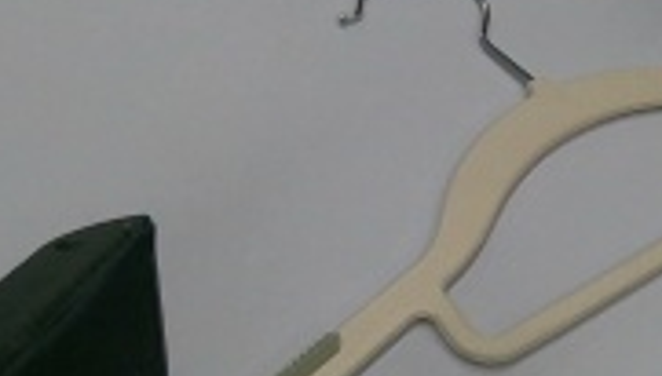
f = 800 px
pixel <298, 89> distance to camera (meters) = 0.258
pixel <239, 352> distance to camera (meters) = 0.196
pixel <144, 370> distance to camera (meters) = 0.091
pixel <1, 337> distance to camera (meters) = 0.071
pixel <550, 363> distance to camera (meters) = 0.189
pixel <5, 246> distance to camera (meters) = 0.222
